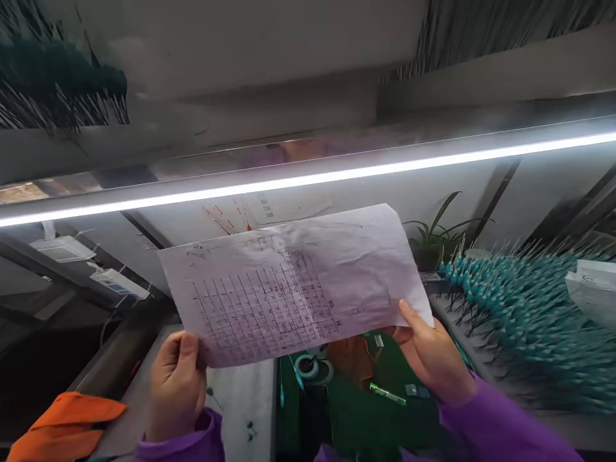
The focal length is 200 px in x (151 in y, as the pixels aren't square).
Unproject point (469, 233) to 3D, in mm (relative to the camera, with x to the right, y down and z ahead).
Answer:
(653, 13, 861)

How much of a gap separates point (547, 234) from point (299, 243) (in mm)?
825

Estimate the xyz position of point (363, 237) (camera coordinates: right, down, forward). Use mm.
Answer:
(69, 11, 259)

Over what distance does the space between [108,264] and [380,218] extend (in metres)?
0.802

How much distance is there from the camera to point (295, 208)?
0.749m

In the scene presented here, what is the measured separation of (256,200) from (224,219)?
6.09 inches

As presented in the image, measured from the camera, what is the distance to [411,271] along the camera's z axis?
27.0 centimetres

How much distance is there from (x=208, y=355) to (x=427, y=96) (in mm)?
512

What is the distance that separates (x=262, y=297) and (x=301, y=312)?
0.190 ft

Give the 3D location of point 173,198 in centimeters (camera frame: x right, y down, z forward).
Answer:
(-15.6, -5.0, 22.9)

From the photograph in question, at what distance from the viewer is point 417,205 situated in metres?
0.759

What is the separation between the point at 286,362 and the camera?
589 millimetres

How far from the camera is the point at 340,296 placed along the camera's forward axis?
0.264m

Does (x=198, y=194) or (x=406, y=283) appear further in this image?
(x=406, y=283)

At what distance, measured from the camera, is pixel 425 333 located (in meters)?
0.238

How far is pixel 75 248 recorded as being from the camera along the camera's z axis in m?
0.504

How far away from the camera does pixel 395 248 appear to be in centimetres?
26.4

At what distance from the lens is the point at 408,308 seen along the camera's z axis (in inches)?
10.47

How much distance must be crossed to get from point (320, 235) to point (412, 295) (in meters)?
0.158
